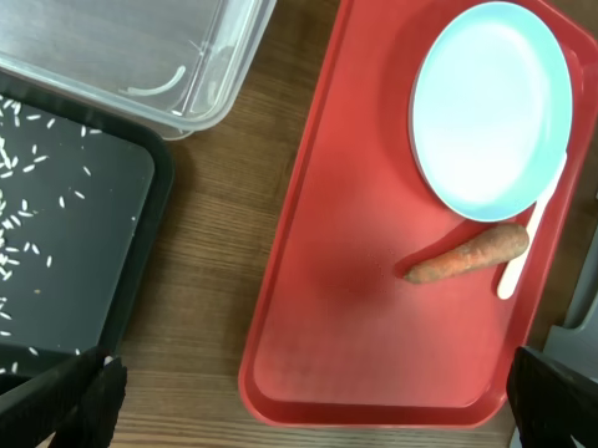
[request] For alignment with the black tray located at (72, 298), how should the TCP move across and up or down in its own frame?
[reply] left: 15.5 cm / down: 8.3 cm
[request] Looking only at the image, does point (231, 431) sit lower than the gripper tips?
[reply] yep
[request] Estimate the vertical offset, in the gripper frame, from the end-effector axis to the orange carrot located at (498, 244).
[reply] down: 10.0 cm
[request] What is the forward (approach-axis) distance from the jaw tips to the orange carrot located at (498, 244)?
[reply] 24.3 cm
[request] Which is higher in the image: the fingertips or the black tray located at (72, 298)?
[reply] the black tray located at (72, 298)
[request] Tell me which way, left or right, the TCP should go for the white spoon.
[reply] right
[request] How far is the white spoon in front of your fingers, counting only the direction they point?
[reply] 26.8 cm
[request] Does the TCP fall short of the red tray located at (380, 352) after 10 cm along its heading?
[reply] yep
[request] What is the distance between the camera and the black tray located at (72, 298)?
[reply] 25.8 cm
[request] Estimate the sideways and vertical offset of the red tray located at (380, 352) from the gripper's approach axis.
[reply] right: 5.8 cm / down: 19.0 cm
